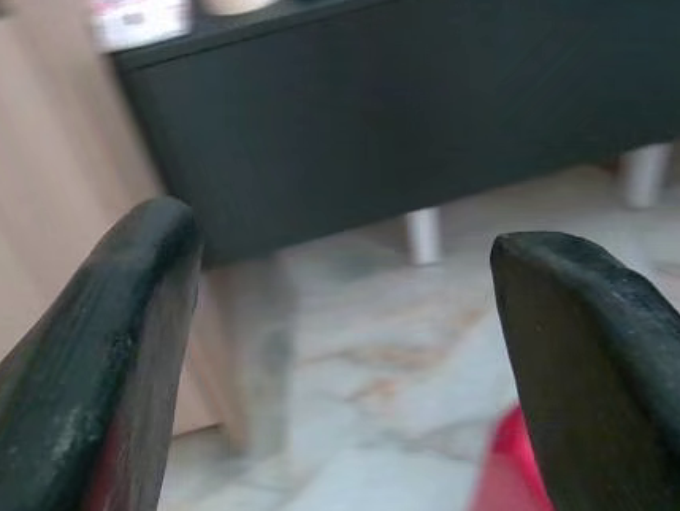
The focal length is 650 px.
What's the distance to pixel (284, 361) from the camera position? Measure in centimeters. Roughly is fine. About 106 centimeters.
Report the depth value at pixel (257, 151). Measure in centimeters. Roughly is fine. About 81 centimeters.
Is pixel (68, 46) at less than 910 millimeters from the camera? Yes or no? Yes.
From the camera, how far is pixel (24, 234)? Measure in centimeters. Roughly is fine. About 60 centimeters.
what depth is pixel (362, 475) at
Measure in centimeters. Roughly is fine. About 90 centimeters.
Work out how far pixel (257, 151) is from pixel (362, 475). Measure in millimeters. About 462 millimeters.
